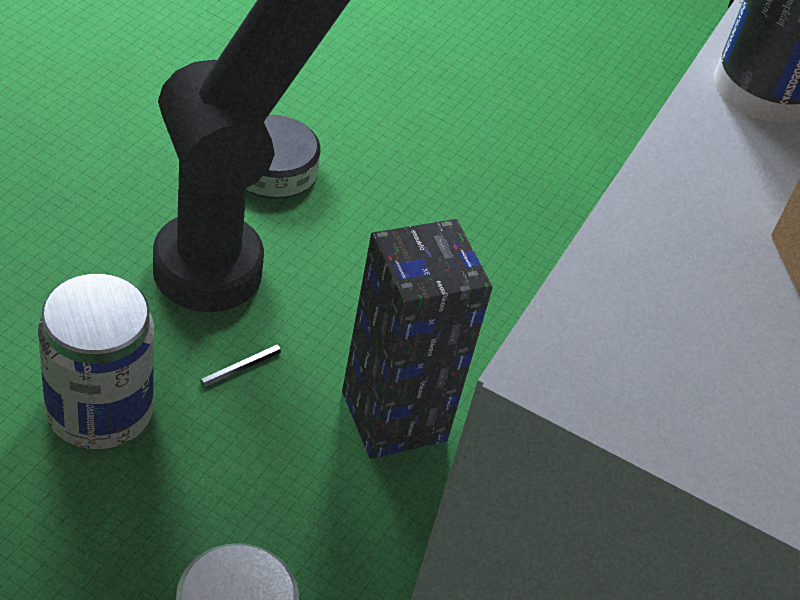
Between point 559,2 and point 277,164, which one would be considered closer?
point 277,164

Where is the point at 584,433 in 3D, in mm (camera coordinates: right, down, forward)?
(89, 64, 642)

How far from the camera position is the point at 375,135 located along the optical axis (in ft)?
4.32

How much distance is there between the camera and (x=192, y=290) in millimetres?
1111

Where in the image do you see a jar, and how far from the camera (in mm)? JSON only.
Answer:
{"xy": [97, 361], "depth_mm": 948}

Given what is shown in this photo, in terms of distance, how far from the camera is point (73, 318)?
957mm

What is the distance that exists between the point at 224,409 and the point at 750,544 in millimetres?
538

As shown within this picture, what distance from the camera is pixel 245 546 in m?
0.95

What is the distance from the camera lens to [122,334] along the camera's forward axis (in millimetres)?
954

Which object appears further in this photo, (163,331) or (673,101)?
(163,331)

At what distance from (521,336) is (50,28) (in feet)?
2.77

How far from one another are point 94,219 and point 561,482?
0.65m

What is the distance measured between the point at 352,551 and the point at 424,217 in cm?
36.9

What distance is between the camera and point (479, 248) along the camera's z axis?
48.57 inches

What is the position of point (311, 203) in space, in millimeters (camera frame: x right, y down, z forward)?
(-82, -90, 1241)

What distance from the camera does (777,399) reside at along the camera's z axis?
2.215 ft

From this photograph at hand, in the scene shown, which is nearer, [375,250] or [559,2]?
[375,250]

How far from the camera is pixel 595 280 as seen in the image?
0.71 metres
